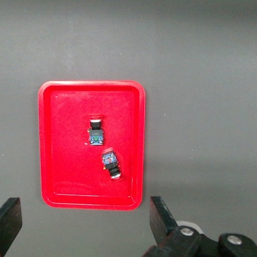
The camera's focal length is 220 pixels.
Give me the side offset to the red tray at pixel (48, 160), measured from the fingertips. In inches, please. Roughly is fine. 5 left
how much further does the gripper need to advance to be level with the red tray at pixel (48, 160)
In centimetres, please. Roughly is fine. 42
